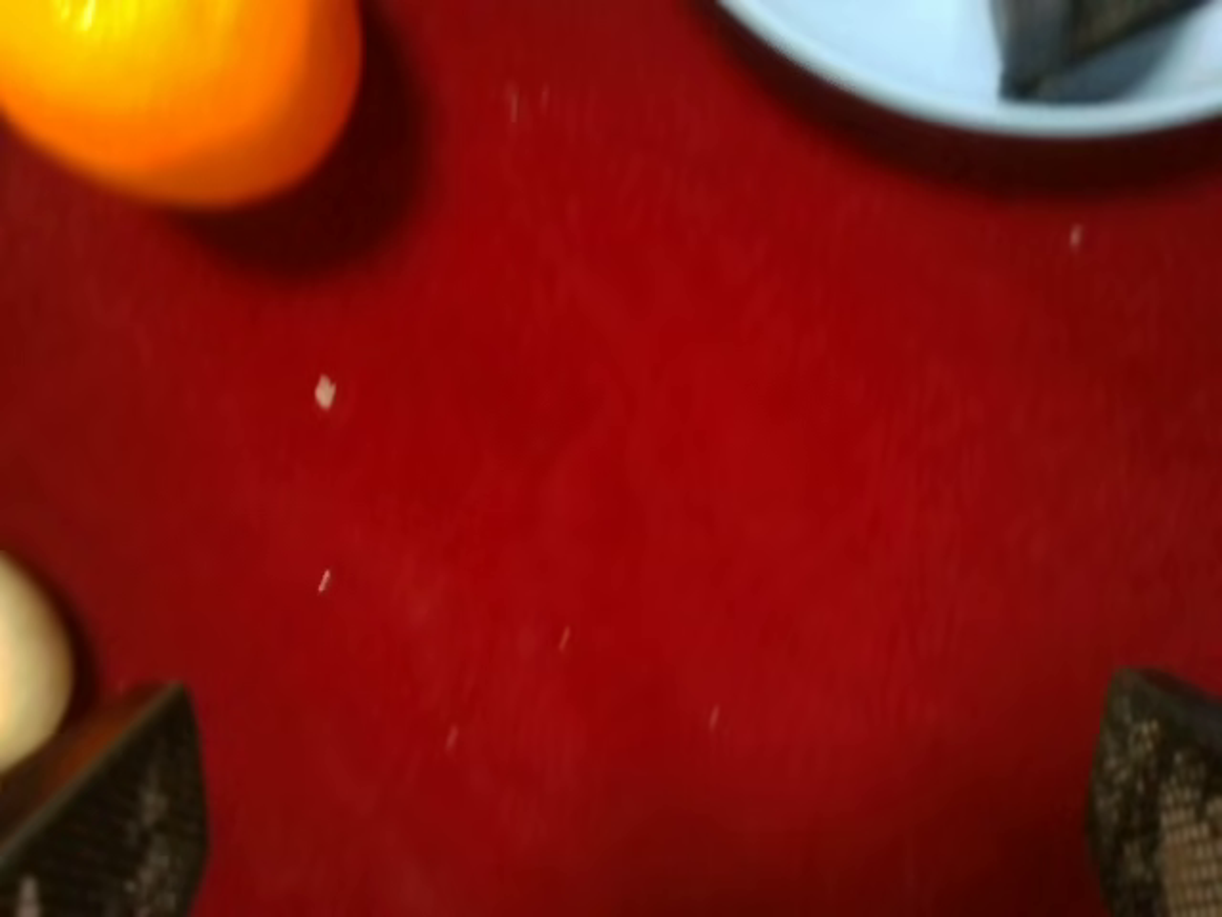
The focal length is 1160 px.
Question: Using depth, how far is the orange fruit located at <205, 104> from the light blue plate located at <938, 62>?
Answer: The distance is about 160 millimeters.

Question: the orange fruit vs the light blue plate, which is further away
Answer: It's the light blue plate.

